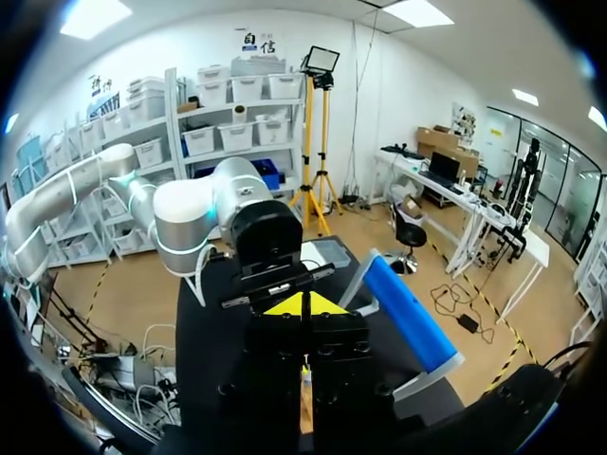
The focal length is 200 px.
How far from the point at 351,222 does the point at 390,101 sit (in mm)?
1838

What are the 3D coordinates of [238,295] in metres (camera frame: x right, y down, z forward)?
(-0.071, 0.076, 0.189)

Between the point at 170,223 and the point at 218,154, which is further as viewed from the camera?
the point at 218,154

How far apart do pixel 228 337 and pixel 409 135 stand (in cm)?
335.4

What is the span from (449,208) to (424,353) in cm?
336.8

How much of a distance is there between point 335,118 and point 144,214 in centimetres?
237.5

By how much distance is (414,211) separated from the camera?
2.033m

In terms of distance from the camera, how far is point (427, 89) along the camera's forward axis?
233.8 centimetres

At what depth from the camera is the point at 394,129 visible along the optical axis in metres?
2.565

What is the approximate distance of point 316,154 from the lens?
2365 mm

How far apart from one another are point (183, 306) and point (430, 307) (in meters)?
1.696

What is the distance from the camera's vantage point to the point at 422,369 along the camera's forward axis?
0.368m

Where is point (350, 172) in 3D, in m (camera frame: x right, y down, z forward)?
(0.596, -0.687, 2.693)

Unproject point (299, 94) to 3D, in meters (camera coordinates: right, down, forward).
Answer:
(-0.074, -1.123, 1.517)

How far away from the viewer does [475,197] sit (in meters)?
1.366

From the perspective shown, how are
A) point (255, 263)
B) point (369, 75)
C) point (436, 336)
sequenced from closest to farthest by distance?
point (255, 263), point (436, 336), point (369, 75)

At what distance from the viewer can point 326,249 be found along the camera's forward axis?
0.792m

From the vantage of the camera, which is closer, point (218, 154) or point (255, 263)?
point (255, 263)

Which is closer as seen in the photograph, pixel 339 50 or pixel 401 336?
pixel 401 336

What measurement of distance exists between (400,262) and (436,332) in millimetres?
1717

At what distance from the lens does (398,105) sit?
237.9cm

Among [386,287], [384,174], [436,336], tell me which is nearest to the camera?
[436,336]

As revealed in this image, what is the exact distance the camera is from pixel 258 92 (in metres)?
1.409
